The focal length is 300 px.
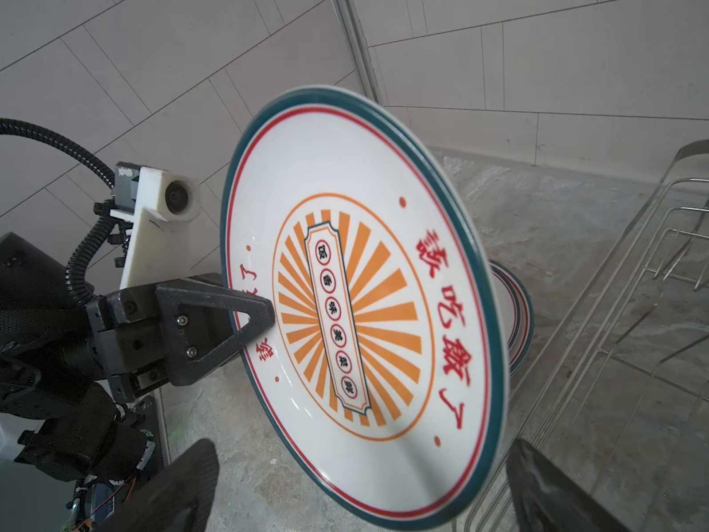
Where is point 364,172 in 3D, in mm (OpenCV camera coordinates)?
(3, -30, 106)

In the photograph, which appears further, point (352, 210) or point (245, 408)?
point (245, 408)

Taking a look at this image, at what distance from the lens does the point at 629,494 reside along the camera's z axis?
0.228 meters

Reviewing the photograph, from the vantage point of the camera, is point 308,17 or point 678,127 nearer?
point 678,127

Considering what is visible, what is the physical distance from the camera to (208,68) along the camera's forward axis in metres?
0.588

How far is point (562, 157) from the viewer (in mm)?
508

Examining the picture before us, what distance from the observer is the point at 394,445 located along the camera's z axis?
0.122 metres

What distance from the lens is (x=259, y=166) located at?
153 millimetres

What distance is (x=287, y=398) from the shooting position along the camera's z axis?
0.183 metres

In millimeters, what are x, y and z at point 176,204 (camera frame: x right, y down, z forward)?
(-127, -40, 215)

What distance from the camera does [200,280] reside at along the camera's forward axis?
21.5 cm

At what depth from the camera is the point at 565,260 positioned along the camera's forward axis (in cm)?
38.5

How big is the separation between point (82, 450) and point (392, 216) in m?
0.469

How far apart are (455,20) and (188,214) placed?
53.5 cm

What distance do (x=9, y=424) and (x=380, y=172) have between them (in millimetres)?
451

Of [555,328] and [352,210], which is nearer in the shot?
[352,210]

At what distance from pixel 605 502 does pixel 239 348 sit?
1.013 ft
